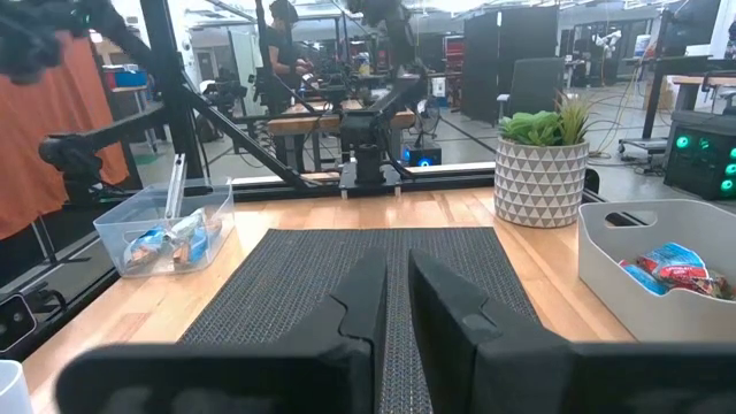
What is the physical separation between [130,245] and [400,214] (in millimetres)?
406

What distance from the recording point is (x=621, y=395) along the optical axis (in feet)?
0.116

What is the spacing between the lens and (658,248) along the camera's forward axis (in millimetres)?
430

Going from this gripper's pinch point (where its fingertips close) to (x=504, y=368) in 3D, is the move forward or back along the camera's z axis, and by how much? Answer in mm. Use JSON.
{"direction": "back", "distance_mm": 55}

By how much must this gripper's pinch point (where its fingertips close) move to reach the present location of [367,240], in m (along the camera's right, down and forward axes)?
(-0.008, 0.034, 0.453)

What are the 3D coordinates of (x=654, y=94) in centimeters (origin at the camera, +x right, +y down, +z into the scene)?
(286.3, -109.6, 365.1)

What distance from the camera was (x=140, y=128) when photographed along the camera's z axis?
73.8 centimetres

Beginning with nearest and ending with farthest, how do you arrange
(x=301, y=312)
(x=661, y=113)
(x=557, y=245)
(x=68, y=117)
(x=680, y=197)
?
1. (x=301, y=312)
2. (x=557, y=245)
3. (x=68, y=117)
4. (x=680, y=197)
5. (x=661, y=113)

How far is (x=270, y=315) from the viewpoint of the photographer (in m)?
0.403

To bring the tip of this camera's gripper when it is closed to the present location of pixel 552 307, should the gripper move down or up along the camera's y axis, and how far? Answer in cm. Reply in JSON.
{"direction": "down", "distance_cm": 8.7}

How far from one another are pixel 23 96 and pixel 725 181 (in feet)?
15.498

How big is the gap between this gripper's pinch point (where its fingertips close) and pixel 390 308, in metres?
0.307

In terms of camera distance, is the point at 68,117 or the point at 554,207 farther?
the point at 68,117

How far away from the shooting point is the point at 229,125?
72.0 centimetres

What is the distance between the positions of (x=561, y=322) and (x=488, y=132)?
13.603ft

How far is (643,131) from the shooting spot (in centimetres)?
395.9

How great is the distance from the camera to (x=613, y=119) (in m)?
4.159

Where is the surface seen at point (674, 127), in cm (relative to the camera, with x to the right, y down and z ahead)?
(260.0, -66.2, 310.5)

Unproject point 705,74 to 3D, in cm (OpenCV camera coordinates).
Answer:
(278.8, -107.8, 303.0)

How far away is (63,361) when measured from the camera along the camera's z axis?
0.356 m

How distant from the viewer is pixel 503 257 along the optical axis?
491 mm

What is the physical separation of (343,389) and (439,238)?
0.533m

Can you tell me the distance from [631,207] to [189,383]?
0.509 metres

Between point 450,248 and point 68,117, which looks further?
point 68,117

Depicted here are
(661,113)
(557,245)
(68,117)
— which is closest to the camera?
(557,245)

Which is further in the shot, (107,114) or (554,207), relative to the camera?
(107,114)

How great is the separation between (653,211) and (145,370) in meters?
0.525
